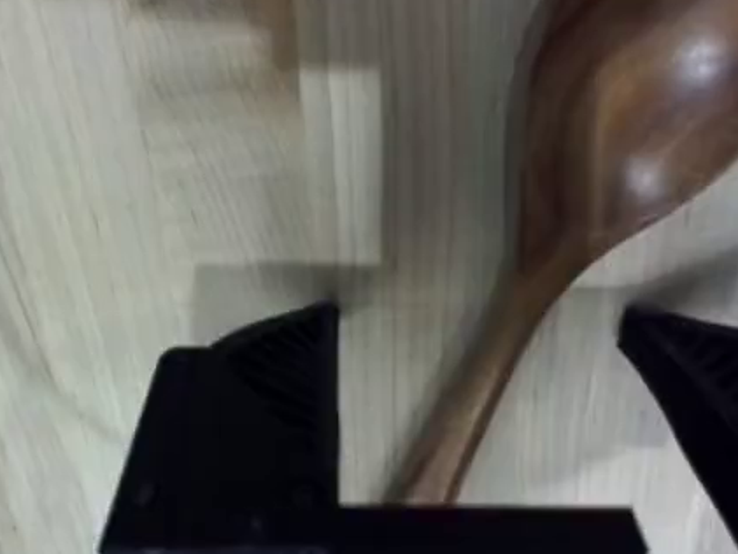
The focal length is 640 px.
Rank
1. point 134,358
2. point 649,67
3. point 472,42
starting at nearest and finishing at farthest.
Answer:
1. point 649,67
2. point 472,42
3. point 134,358

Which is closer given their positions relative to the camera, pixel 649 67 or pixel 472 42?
pixel 649 67

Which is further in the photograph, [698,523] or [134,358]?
[698,523]

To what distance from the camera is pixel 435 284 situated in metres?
0.20

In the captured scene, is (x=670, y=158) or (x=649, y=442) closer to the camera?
(x=670, y=158)

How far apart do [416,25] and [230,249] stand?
3.35 inches

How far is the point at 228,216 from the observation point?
7.63 inches

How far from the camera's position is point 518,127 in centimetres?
18.7

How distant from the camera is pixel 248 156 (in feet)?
0.62

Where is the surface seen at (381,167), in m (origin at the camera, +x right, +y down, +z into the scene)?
(0.004, -0.032, 0.190)

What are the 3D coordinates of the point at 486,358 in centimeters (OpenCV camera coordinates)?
(3.8, 2.7, 20.9)

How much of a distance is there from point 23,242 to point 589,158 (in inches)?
6.58

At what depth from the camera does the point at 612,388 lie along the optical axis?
0.720 ft

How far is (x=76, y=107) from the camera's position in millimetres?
181

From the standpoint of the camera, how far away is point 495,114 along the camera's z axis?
186 mm

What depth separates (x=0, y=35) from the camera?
17.4 centimetres

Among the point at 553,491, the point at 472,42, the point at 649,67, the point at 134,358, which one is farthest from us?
the point at 553,491

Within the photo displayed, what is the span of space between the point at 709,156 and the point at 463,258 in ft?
0.23

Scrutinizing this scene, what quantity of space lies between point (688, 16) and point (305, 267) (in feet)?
0.39

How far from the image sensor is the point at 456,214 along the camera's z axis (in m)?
0.20

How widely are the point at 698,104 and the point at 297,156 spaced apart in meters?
0.10

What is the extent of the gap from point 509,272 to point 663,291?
0.164 ft

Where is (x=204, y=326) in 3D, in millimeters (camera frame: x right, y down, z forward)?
(-54, 16, 207)
